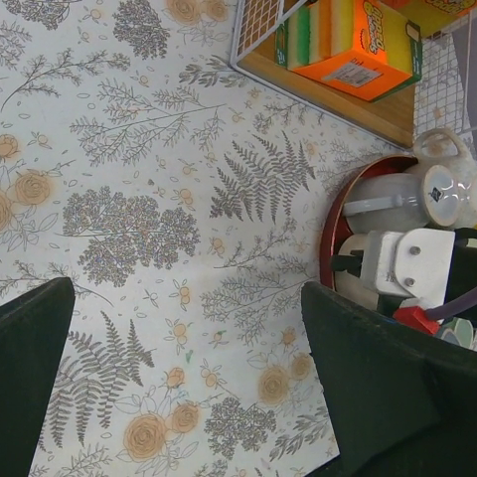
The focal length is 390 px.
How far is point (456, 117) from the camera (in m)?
0.617
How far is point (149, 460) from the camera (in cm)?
34.7
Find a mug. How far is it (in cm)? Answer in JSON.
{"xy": [406, 201], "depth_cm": 41.8}
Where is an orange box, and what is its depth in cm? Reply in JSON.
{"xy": [360, 72], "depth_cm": 43.4}
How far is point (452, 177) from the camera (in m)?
0.423
